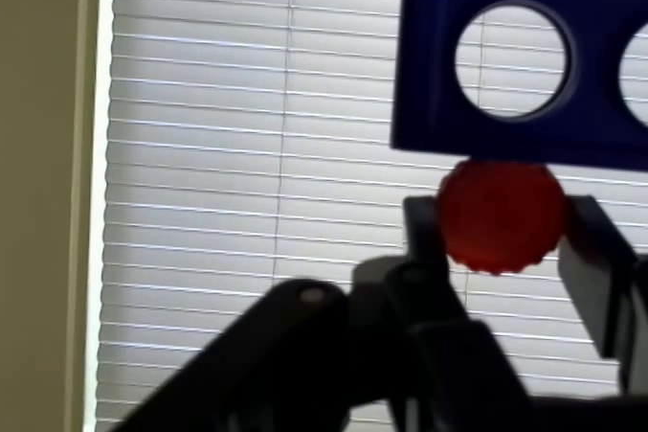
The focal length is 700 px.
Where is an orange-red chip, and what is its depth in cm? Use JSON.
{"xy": [502, 209], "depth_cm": 15.7}
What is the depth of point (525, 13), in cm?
71.6
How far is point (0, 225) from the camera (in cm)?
73.6
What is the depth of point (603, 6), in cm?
15.1
